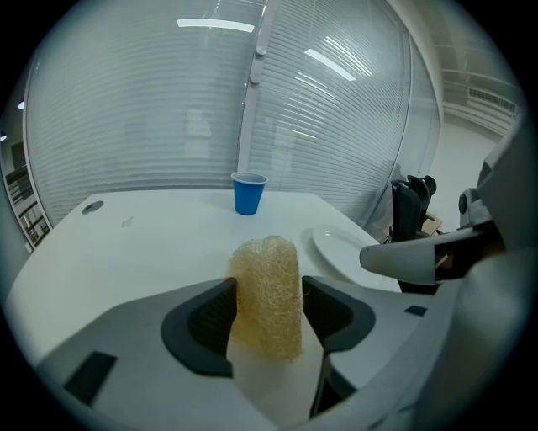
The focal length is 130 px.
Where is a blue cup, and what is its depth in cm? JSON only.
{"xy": [249, 184], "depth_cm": 22.2}
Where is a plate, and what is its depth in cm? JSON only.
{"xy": [339, 247], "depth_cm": 21.3}
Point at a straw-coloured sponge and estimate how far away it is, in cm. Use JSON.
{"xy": [264, 267], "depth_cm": 10.2}
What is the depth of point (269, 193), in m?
0.391
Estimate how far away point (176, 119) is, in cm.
26.3
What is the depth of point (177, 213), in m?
0.222
